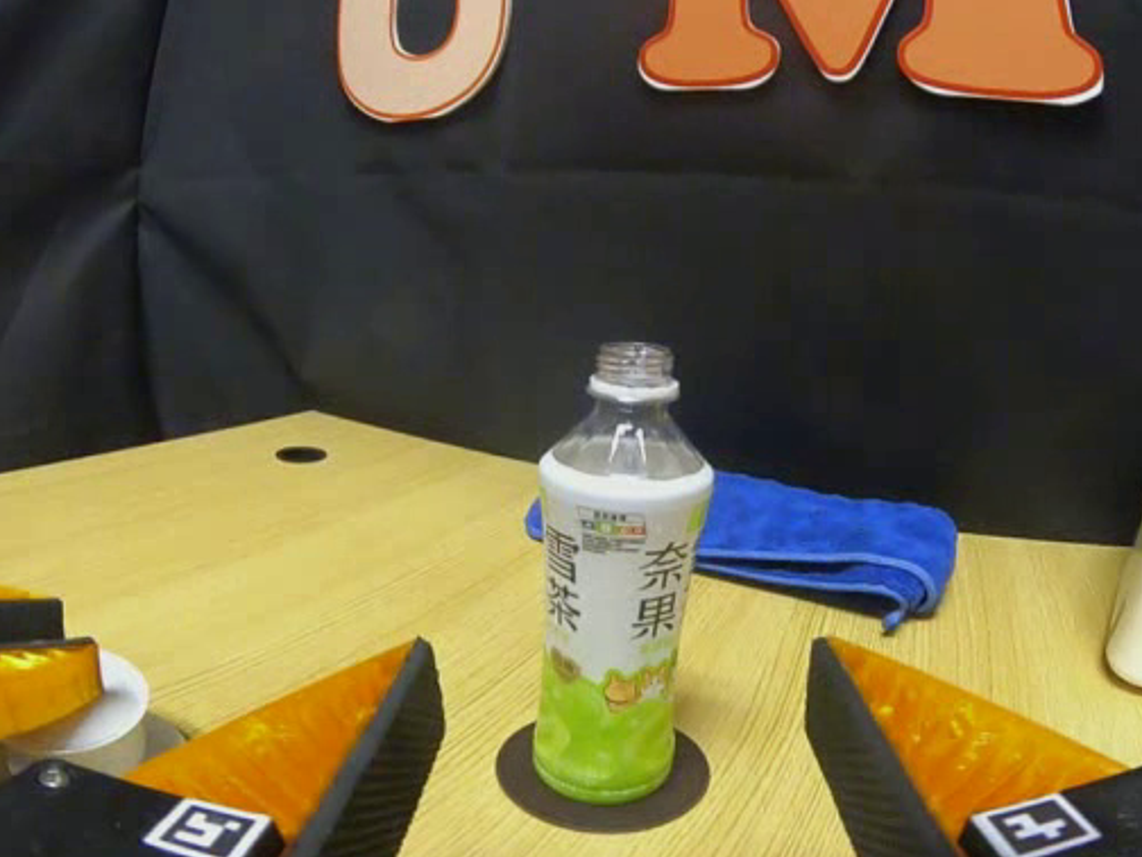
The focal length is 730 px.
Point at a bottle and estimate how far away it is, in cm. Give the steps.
Location: (621, 572)
Opposite edges: (545, 573), (690, 575)
Span in pixels = √((690 − 545)² + (575 − 573)²) = 145 px
Actual span ≈ 4.5 cm
Distance from the camera = focal length × actual span / span in pixels = 730 × 4.5 / 145 = 22.7 cm
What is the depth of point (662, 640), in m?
0.22
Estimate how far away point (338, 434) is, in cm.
72.5
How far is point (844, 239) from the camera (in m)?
0.50
